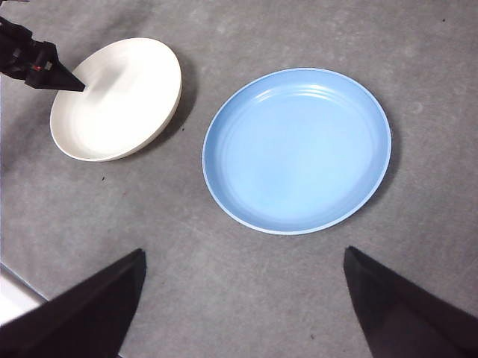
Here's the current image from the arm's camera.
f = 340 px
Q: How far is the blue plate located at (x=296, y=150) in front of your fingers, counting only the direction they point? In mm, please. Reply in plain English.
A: The approach depth from the fingertips to the blue plate located at (x=296, y=150) is about 260 millimetres.
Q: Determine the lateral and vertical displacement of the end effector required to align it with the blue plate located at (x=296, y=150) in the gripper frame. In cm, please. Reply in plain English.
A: The sideways and vertical offset from the gripper's axis to the blue plate located at (x=296, y=150) is 5.8 centimetres to the right and 3.6 centimetres down.
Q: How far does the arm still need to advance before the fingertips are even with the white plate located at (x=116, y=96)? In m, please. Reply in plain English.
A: To be level with the white plate located at (x=116, y=96), the gripper must still advance 0.395 metres.
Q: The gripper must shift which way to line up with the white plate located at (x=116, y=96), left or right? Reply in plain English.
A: To reach the white plate located at (x=116, y=96), the hand has to go left.
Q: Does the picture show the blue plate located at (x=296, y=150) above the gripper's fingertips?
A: Yes.
